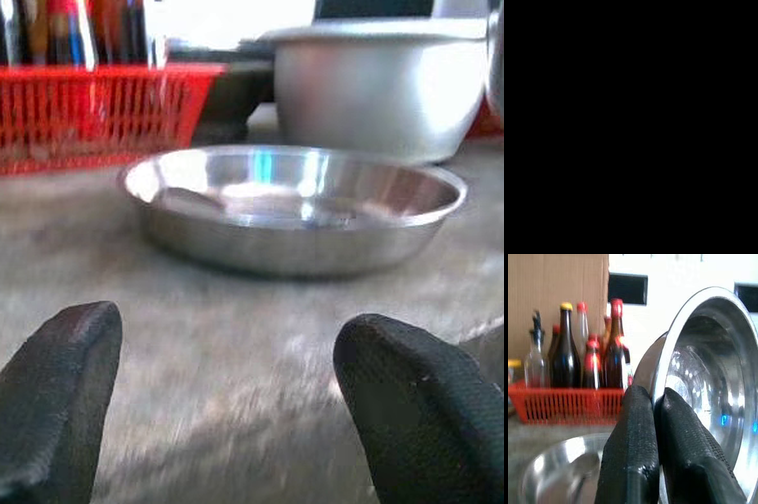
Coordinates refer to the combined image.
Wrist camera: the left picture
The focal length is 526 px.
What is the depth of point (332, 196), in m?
0.338
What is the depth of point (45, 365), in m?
0.072
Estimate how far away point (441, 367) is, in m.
0.073
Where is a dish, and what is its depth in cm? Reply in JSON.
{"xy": [295, 203], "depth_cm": 34.1}
